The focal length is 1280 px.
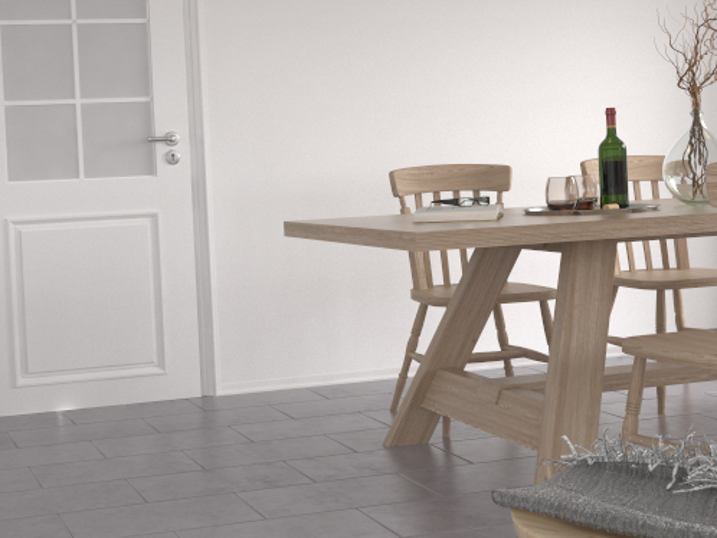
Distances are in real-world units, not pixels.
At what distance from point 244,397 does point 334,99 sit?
4.23ft

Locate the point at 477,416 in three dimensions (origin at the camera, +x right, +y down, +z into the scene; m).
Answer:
(0.34, 0.43, 3.83)

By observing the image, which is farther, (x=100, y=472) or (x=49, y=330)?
(x=49, y=330)

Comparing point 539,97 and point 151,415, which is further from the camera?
point 539,97

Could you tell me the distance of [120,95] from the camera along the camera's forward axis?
5.01 m

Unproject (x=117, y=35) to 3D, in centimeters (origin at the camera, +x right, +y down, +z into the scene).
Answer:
(-96, -93, 500)

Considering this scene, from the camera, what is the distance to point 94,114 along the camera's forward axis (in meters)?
4.98

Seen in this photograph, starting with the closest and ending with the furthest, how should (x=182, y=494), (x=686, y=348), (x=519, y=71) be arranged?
(x=686, y=348) → (x=182, y=494) → (x=519, y=71)

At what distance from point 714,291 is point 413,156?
1.62 metres

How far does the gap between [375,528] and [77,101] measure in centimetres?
241

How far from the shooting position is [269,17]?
5.20 meters

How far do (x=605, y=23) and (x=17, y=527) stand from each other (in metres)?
3.62

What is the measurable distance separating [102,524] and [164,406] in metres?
1.65

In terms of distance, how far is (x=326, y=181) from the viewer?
534 centimetres

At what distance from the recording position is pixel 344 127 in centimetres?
536

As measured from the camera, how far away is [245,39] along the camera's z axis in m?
5.17

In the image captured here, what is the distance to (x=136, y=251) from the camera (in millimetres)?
5055

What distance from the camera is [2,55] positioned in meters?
4.83

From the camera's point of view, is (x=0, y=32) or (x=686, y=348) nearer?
(x=686, y=348)

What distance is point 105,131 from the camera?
5.00m

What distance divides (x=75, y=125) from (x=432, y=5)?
5.34ft

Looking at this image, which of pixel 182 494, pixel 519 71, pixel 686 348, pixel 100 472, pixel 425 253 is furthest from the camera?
pixel 519 71

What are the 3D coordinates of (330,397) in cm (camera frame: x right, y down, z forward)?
(-11, 51, 510)
